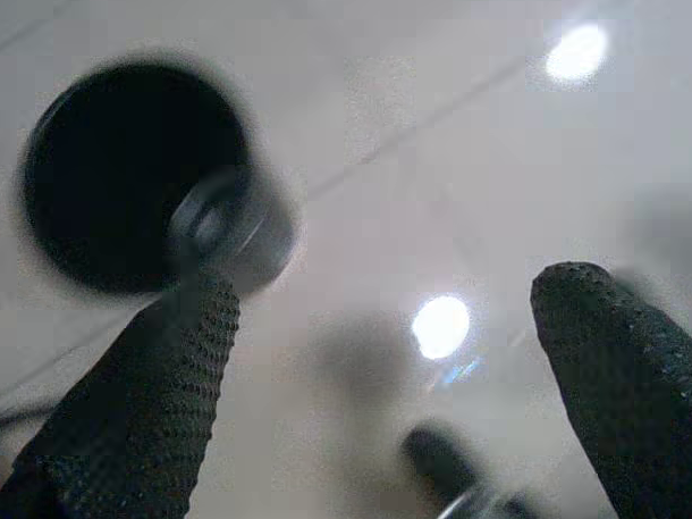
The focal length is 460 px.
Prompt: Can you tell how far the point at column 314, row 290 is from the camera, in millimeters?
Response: approximately 648 mm

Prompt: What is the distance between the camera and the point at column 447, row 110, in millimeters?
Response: approximately 664 mm

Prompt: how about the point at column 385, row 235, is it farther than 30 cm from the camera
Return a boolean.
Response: true

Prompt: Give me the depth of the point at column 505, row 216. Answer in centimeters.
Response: approximately 63.2 cm

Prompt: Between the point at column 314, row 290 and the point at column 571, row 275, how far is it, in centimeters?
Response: approximately 56.5 cm

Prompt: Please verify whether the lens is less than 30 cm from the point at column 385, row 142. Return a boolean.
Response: false

